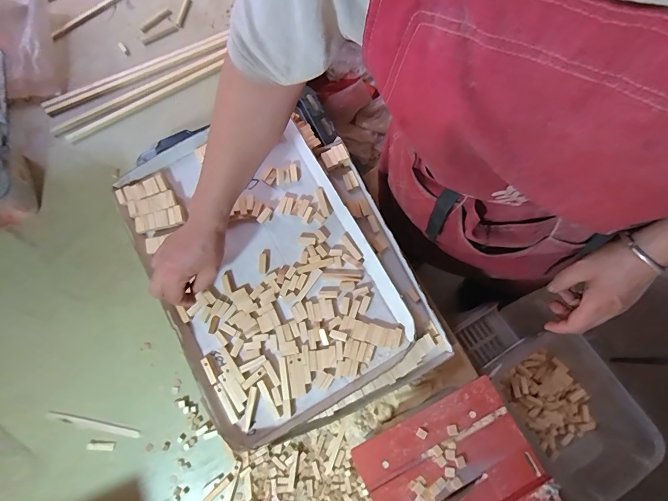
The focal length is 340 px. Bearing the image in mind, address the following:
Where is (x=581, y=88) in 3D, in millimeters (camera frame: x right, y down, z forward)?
(148, -97, 205)

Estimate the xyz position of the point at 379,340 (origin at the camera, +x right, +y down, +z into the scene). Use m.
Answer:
(0.069, 0.136, 0.518)

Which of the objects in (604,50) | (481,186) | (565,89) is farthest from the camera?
(481,186)

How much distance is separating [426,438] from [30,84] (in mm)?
954

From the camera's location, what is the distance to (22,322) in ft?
1.911

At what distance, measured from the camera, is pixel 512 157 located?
0.257 metres

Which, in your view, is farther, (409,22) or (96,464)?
(96,464)

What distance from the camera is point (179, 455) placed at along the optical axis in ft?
1.746

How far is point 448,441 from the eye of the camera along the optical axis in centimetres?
42.0

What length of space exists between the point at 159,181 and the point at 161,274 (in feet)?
0.604

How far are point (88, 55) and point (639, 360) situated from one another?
1767mm

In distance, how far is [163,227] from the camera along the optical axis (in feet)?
1.773

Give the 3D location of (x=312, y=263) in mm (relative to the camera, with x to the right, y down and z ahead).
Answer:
(-34, 21, 542)

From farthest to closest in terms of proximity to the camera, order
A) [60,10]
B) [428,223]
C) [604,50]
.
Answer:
[60,10], [428,223], [604,50]

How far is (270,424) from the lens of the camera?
19.58 inches

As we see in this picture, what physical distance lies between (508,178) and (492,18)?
0.114 metres

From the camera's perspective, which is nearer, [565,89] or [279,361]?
[565,89]

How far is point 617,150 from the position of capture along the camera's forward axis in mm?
215

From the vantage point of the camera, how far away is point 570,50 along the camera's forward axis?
7.54 inches

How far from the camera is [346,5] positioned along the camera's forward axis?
266 mm

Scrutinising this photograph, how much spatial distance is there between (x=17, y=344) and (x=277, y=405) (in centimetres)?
46.1

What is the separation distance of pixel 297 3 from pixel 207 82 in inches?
20.23
